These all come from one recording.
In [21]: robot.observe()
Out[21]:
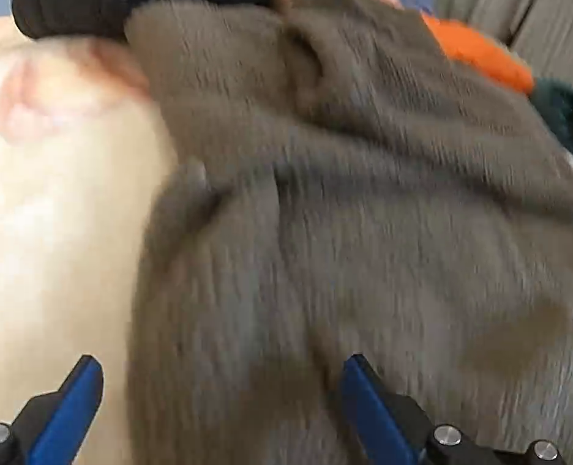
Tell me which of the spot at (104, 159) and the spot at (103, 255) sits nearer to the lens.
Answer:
The spot at (103, 255)
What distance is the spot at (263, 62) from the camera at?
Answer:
264 millimetres
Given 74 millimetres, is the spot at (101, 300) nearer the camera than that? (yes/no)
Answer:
No
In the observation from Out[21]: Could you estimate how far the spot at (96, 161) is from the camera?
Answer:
218 millimetres
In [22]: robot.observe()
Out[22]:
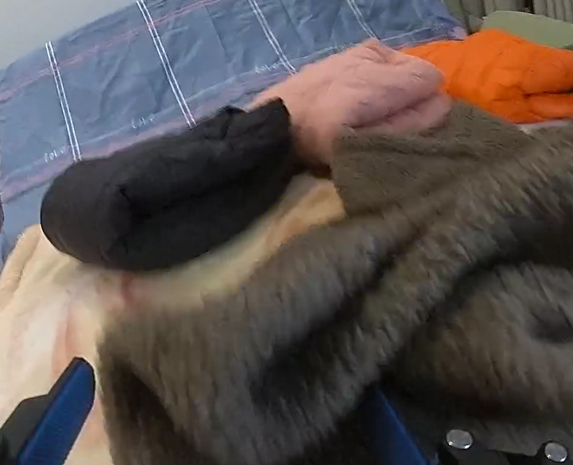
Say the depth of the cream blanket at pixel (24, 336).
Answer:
344 millimetres
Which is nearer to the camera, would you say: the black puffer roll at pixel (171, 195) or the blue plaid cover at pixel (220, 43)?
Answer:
The black puffer roll
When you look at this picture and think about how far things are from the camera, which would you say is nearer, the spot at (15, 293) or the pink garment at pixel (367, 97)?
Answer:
The pink garment at pixel (367, 97)
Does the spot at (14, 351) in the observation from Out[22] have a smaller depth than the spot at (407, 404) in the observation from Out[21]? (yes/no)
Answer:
No
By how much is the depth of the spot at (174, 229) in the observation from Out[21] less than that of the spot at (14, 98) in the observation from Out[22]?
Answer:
690 millimetres
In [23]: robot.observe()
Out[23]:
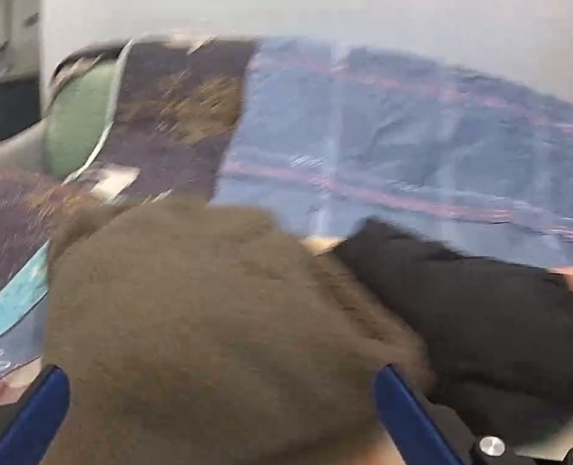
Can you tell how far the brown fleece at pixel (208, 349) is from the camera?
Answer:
193 millimetres
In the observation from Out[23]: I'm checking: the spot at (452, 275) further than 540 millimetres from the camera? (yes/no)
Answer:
No
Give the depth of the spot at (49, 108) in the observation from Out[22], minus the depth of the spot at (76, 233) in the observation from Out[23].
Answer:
526 millimetres
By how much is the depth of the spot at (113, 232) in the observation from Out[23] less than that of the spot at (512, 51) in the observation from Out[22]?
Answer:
131 millimetres
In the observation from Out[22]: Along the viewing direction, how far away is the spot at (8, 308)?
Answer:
422 millimetres
